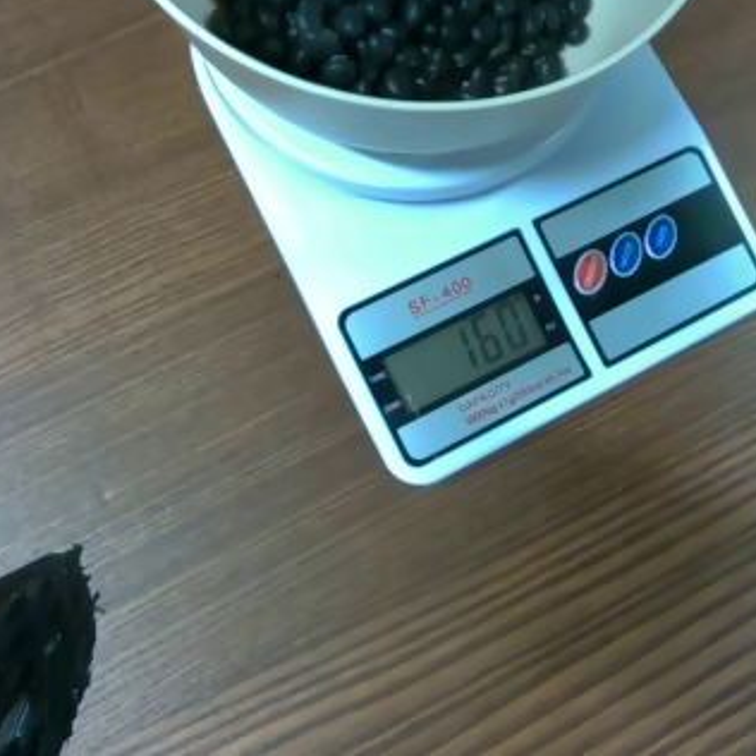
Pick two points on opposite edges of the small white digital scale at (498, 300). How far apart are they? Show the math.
Actual size ~ 14.8 cm
Edges: (296, 276), (672, 88)
Size in the image = sqrt((672 - 296)**2 + (276 - 88)**2) = 420 px
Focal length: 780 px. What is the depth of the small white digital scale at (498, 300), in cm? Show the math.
Distance from the camera = focal length * actual size / size in the image = 780 * 14.8 / 420 = 27.5 cm
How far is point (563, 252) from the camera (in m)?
0.262
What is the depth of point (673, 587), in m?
0.263
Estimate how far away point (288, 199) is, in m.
0.253
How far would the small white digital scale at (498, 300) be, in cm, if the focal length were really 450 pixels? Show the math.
Distance from the camera = focal length * actual size / size in the image = 450 * 14.8 / 420 = 15.9 cm
